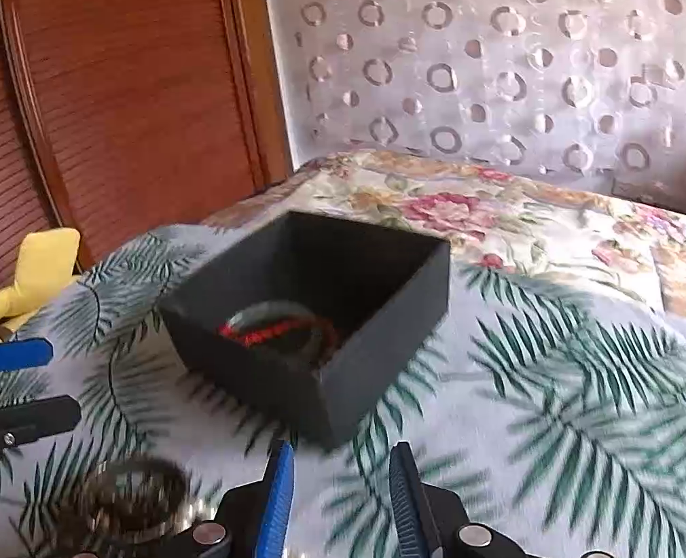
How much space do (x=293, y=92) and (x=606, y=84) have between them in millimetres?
1606

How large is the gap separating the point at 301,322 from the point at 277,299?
0.034 meters

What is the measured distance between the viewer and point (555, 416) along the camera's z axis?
0.191 metres

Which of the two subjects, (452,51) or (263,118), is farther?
(452,51)

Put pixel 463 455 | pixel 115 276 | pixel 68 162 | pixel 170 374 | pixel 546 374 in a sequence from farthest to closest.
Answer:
pixel 68 162 > pixel 115 276 > pixel 170 374 > pixel 546 374 > pixel 463 455

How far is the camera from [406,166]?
1369 mm

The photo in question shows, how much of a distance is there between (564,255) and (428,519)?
3.041 ft

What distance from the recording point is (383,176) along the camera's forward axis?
131.3 centimetres

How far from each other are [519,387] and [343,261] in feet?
0.471

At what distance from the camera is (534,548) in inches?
5.29

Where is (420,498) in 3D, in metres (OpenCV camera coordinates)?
(0.018, 0.049, 0.084)

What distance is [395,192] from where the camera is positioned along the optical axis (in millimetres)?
1225

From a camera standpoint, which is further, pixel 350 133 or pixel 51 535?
pixel 350 133

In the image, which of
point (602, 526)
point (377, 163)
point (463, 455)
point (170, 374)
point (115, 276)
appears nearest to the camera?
point (602, 526)

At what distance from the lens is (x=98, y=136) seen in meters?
0.844

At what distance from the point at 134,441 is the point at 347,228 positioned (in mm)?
191

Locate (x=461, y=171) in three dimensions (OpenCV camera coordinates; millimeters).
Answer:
(380, -359, 1301)

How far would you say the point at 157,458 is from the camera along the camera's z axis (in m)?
0.187

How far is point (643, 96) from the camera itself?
1.368 m

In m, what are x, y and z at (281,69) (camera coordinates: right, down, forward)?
(-0.337, -1.199, 2.148)

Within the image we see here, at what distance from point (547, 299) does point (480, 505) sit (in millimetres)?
170

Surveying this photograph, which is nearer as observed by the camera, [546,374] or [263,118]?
[546,374]

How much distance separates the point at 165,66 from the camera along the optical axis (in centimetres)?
96.9
